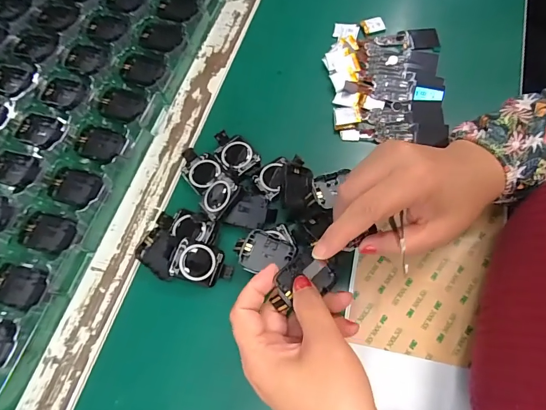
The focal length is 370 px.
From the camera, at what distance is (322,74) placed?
0.394m

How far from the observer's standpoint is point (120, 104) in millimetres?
383

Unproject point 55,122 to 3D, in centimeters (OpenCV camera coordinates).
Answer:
(-21.3, -8.1, 38.0)

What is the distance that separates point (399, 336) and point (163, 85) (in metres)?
0.330

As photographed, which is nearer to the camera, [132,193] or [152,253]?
[152,253]

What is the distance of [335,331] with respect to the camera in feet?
0.692

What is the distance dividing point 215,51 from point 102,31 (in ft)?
0.424

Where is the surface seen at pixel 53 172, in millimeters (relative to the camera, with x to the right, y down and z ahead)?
(-202, -30, 358)

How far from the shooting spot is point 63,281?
31.8 centimetres

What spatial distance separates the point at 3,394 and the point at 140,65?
316mm

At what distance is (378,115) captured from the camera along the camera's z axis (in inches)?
13.87

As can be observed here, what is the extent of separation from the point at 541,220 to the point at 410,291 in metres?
0.112

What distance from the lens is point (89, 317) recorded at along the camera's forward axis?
1.015 ft

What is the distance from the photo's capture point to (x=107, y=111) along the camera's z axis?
38.1 cm

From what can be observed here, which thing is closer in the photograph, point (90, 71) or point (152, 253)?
point (152, 253)

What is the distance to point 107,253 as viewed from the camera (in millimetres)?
330

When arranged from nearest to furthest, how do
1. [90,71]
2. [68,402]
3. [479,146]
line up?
[479,146] → [68,402] → [90,71]

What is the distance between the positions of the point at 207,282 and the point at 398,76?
0.271 m

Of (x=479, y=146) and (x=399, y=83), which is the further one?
(x=399, y=83)

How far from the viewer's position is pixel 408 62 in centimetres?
36.3

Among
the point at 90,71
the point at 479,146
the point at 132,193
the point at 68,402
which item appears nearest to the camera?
the point at 479,146

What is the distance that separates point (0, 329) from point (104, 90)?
0.765ft

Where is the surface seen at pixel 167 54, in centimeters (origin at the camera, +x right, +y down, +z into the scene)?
(-11.0, -15.9, 39.8)
